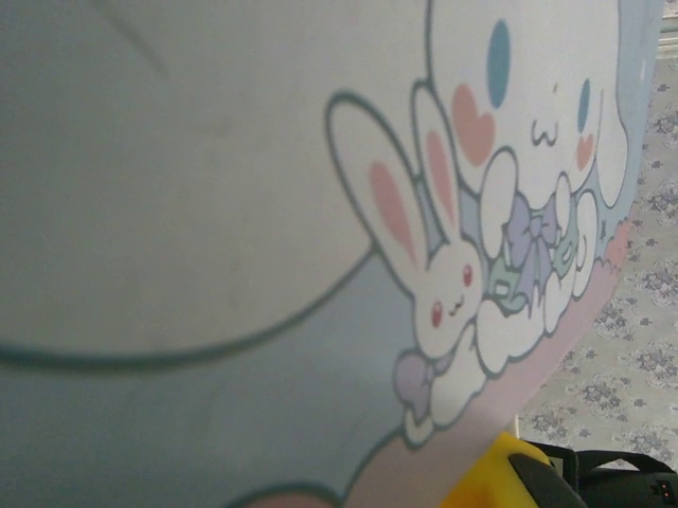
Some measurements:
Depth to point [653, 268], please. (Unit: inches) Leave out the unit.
23.3
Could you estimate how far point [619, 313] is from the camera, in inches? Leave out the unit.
23.7
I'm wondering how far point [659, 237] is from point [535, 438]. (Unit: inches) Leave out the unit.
13.7
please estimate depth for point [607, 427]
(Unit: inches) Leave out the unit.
23.3
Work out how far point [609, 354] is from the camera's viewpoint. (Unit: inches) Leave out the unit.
23.7
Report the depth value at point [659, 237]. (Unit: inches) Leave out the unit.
23.4
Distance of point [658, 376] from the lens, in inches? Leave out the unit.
22.7
